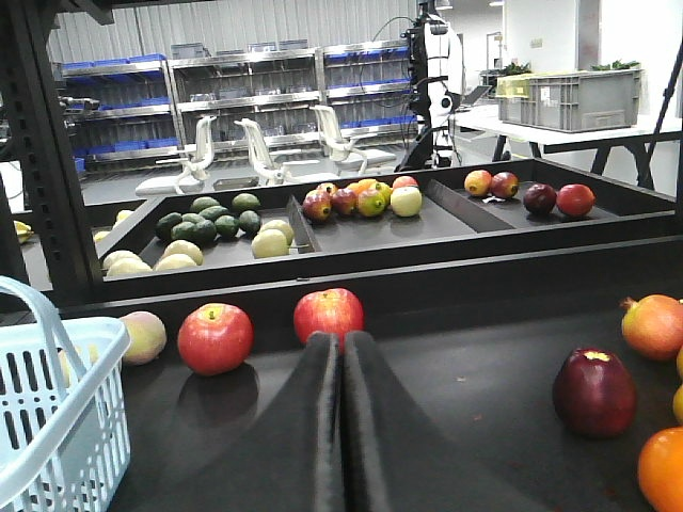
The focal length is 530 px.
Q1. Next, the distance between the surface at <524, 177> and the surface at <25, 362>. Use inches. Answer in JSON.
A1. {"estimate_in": 57.5}

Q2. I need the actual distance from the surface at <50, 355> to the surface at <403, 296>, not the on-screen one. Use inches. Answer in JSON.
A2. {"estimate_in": 21.8}

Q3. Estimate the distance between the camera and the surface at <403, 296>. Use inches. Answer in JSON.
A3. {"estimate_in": 33.3}

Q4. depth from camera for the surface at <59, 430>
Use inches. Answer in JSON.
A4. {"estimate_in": 15.0}

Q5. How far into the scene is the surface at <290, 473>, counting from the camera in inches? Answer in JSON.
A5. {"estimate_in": 2.6}

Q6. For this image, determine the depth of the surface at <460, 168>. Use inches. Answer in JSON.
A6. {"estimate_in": 64.1}

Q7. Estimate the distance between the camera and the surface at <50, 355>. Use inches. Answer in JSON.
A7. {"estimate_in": 15.5}

